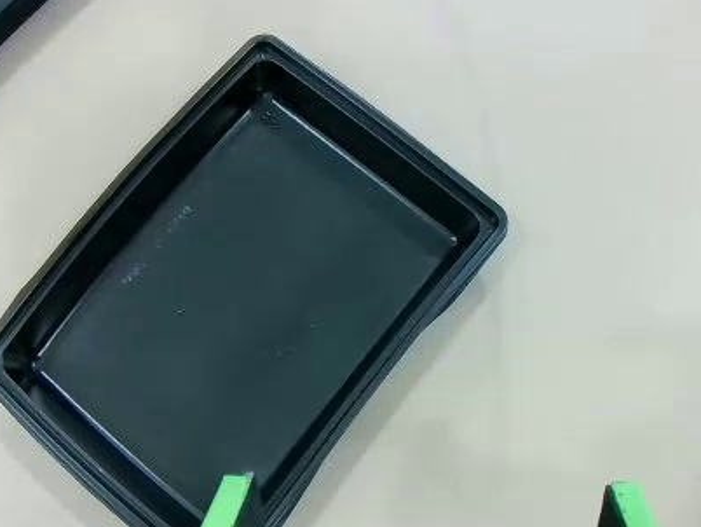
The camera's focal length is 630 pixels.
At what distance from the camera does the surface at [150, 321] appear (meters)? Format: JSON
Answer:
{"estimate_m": 0.26}
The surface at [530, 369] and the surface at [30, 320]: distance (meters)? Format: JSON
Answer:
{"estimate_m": 0.22}
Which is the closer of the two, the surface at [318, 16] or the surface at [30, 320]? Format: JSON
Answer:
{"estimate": "surface at [30, 320]"}
